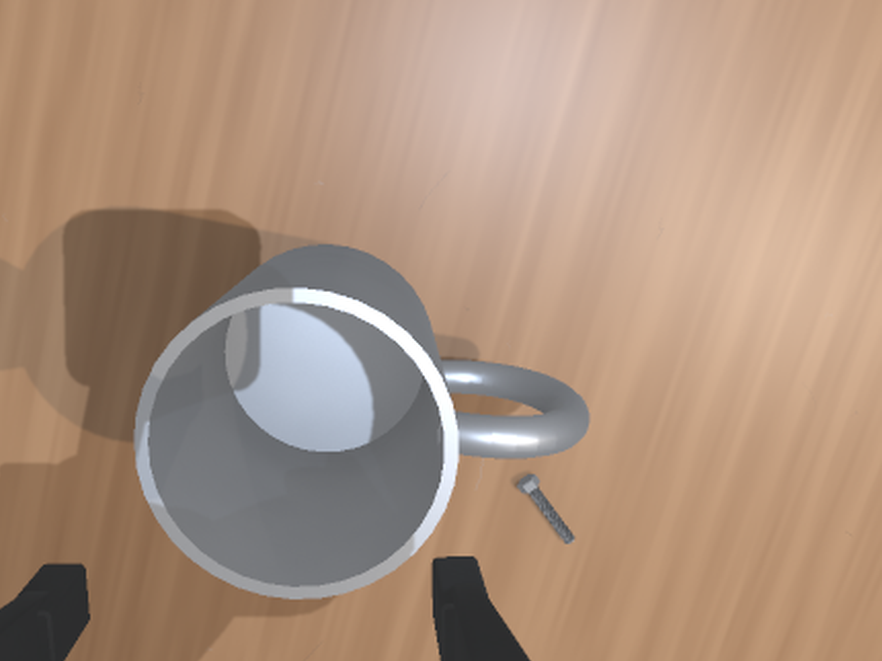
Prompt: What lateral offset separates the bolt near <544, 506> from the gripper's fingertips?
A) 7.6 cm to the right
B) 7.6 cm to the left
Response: A)

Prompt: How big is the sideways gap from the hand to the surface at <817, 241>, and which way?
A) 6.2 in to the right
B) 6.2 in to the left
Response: A)

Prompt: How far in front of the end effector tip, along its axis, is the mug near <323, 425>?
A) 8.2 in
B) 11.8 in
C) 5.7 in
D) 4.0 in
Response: C)

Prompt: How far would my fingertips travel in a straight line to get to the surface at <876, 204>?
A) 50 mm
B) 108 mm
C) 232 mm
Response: C)

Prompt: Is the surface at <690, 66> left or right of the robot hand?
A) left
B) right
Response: B)

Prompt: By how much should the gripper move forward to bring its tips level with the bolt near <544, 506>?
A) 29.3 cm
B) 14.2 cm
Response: B)

